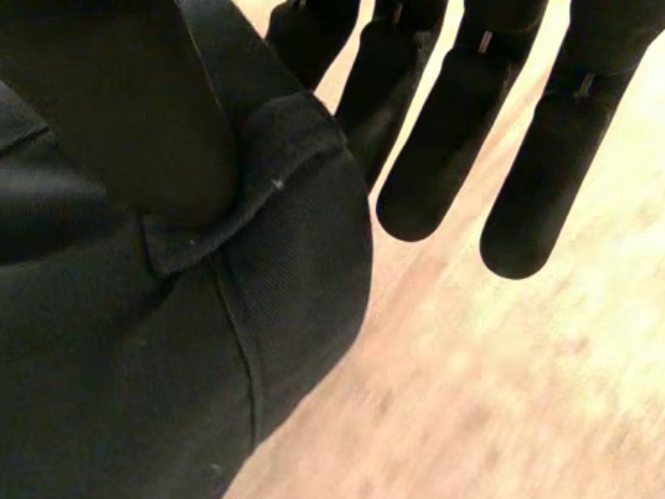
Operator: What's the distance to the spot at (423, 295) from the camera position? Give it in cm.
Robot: 48.2 cm.
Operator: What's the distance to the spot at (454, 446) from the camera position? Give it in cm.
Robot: 42.1 cm.
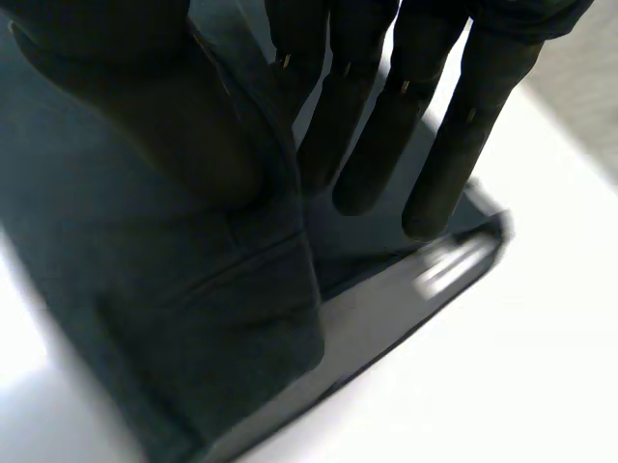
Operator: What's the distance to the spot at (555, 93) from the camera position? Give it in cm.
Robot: 57.2 cm.
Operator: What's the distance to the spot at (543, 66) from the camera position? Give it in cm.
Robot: 57.3 cm.
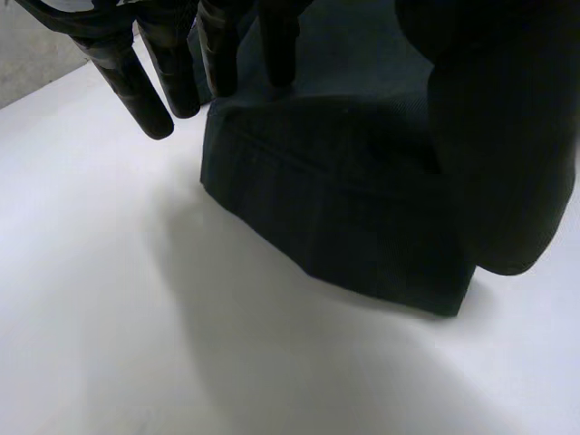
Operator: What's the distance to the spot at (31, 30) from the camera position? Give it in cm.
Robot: 49.2 cm.
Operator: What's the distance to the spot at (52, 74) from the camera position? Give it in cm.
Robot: 53.0 cm.
